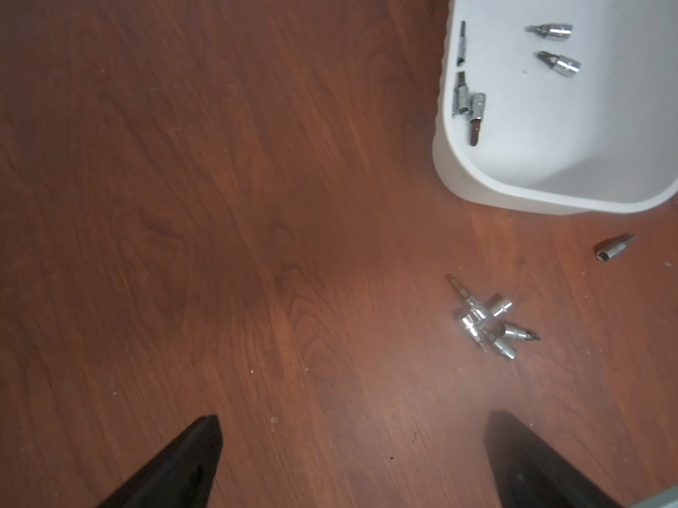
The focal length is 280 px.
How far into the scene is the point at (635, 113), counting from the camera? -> 21.2cm
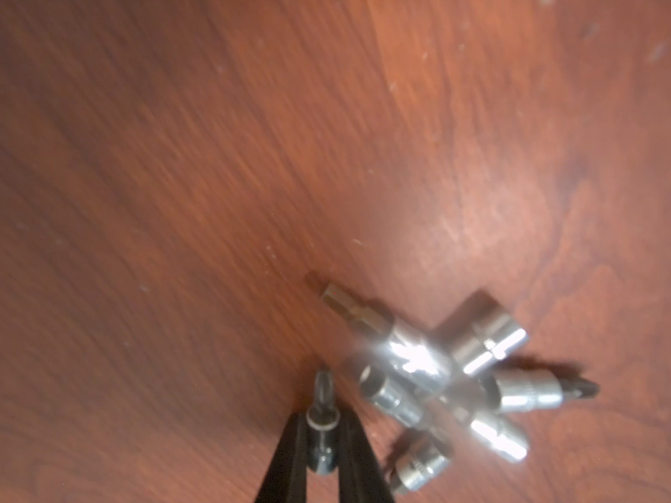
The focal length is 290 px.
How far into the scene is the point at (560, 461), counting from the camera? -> 10.8cm
